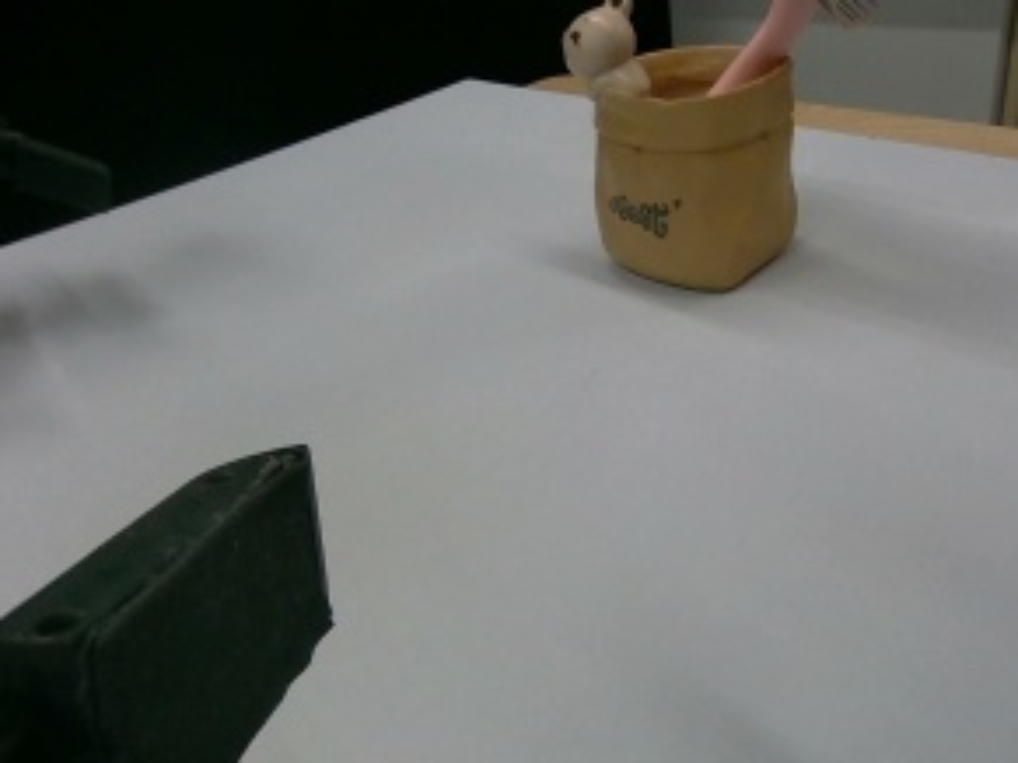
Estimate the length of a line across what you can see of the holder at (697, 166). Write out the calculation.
Actual span ≈ 7.6 cm
Edges: (595, 171), (787, 165)
Apparent span = √((787 - 595)² + (171 - 165)²) = 192 px
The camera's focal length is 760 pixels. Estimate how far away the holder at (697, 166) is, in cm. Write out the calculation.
Depth = focal length × actual span / apparent span = 760 × 7.6 / 192 = 30.1 cm
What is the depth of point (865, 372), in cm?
25.2
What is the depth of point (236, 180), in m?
0.539
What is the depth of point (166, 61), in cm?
114.0
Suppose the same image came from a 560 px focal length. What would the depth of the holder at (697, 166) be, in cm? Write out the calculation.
Depth = focal length × actual span / apparent span = 560 × 7.6 / 192 = 22.2 cm
